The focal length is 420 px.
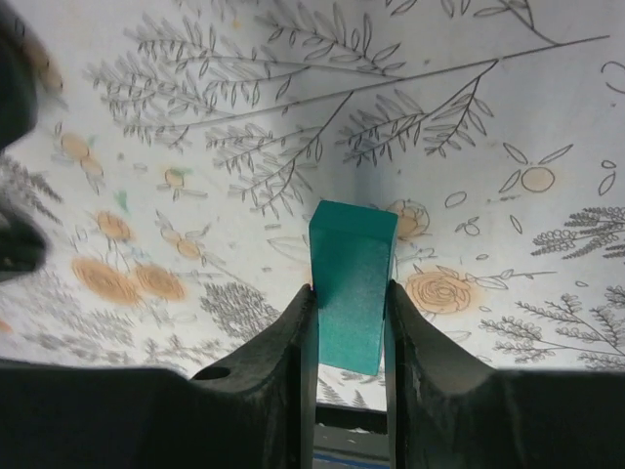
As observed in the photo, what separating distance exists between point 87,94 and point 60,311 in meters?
0.20

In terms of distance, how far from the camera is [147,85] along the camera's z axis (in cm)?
14.5

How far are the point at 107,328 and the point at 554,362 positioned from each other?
0.892 ft

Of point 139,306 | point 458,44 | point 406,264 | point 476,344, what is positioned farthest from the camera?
point 139,306

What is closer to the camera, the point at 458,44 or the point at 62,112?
the point at 458,44

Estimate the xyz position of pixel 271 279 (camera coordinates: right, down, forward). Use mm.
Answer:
(-18, 21, 198)

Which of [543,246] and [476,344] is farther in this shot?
[476,344]

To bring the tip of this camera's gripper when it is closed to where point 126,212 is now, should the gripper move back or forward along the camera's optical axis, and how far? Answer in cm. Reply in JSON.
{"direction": "forward", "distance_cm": 5.0}

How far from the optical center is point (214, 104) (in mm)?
141

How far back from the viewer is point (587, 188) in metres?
0.12

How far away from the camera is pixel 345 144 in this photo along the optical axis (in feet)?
0.44

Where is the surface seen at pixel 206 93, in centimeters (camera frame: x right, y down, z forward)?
(-3.3, -4.5, 13.9)

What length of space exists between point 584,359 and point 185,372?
255 mm

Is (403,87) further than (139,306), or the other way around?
(139,306)

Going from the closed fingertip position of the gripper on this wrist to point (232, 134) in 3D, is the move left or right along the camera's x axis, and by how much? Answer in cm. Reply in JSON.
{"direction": "left", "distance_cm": 4.1}

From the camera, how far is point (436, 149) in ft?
0.41

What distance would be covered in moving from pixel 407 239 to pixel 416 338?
0.224ft

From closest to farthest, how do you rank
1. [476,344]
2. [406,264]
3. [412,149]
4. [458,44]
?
[458,44]
[412,149]
[406,264]
[476,344]

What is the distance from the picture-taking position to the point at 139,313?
266 millimetres

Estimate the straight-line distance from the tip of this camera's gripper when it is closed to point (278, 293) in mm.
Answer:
64

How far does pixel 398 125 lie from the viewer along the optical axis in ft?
0.41

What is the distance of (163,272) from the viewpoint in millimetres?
224

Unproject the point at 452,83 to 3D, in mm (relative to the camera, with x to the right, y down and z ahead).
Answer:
(38, -40, 110)

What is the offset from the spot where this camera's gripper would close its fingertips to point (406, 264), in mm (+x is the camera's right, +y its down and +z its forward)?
(23, -8, 14)

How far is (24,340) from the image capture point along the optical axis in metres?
0.37

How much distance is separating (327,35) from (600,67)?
0.07 meters

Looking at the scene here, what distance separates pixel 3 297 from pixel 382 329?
0.29m
